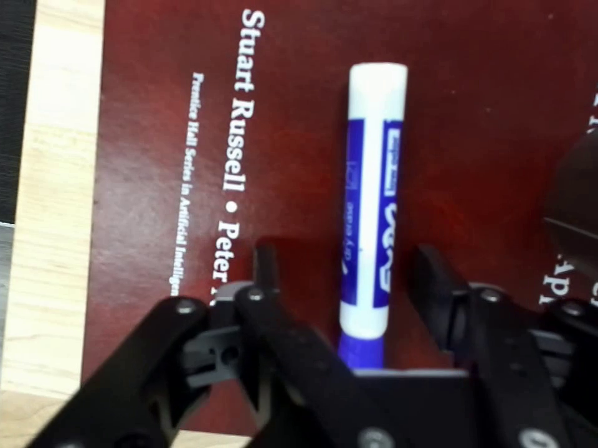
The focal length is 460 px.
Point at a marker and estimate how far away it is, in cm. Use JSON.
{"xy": [377, 78], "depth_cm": 15.0}
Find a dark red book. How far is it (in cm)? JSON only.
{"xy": [532, 70], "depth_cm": 16.2}
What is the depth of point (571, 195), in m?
0.15
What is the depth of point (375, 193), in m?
0.15
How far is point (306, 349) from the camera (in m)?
0.09
